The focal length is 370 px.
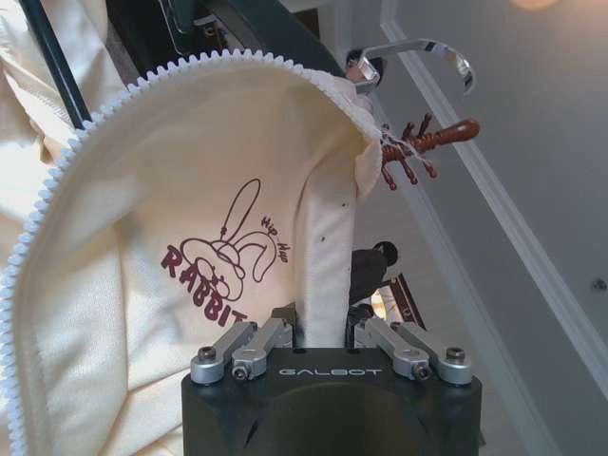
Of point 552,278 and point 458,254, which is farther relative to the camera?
point 458,254

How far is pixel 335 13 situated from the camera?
485.7cm

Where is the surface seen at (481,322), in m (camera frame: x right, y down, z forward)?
(1.689, 0.858, 3.441)

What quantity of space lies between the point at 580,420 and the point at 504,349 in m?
0.751

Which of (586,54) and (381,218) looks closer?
(586,54)

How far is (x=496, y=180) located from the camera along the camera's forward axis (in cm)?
294.3

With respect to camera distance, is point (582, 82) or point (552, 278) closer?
point (582, 82)

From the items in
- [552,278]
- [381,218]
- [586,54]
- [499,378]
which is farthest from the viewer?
[381,218]

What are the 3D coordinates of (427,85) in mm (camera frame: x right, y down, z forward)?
(1179, -1348, 3426)

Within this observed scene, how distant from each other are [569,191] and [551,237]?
41.2 centimetres

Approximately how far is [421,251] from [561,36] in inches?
85.73

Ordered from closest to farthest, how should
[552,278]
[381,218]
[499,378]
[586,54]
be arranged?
[586,54] < [552,278] < [499,378] < [381,218]

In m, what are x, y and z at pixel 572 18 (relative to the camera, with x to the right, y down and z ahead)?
(1.448, -1.127, 1.961)

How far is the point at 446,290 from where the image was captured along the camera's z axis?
3.600 meters

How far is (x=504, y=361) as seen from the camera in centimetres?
328.4

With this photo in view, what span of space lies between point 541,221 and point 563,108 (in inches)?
32.42

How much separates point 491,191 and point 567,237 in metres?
0.648

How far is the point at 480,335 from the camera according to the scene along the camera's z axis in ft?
11.129

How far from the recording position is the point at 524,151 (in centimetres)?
258.1

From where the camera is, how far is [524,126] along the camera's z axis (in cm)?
251.1

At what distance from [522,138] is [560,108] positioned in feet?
1.243

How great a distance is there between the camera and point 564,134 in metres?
2.217

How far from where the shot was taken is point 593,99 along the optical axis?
197.4 centimetres
